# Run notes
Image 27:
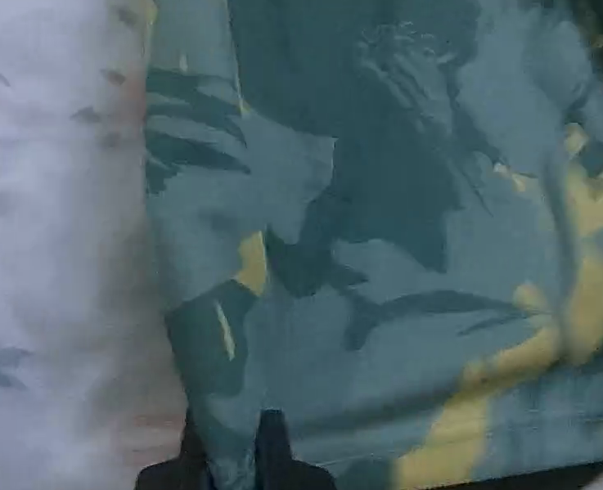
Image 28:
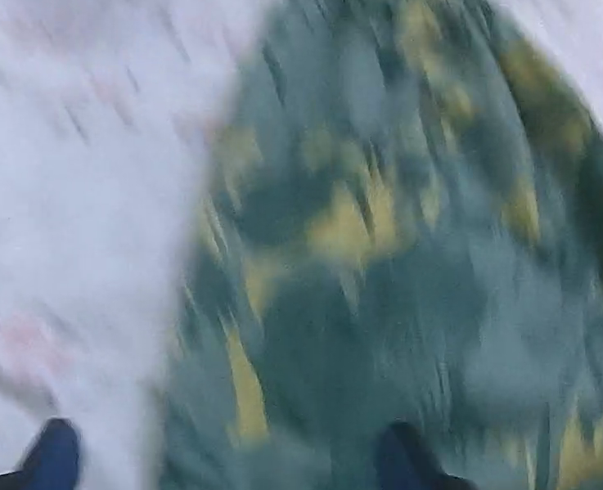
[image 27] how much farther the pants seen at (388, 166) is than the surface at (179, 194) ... 1.1 inches
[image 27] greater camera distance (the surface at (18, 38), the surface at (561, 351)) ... the surface at (561, 351)
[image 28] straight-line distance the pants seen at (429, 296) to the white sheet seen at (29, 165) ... 7.5 inches
